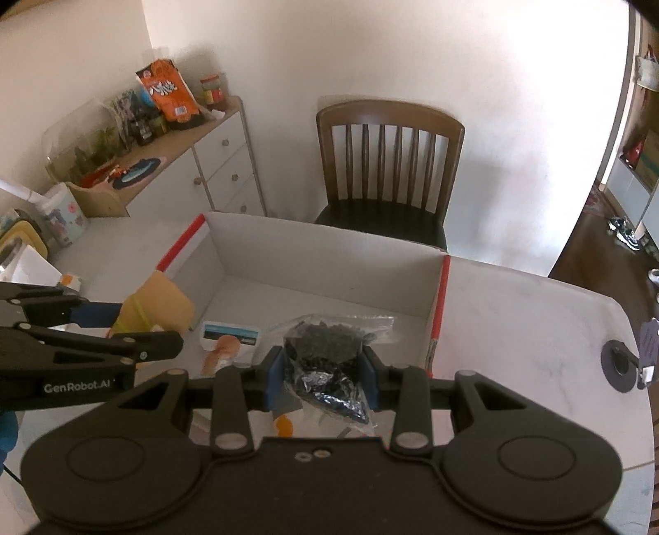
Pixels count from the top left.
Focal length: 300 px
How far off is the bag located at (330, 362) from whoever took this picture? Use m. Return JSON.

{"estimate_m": 0.127}

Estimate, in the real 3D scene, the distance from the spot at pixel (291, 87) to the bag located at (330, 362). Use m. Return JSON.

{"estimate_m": 0.985}

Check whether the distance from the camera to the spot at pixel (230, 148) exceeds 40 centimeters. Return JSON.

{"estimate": true}

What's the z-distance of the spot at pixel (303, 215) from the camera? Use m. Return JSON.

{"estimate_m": 1.266}

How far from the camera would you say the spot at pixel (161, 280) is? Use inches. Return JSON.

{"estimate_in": 7.6}

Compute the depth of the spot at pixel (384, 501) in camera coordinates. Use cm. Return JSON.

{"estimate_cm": 4.1}

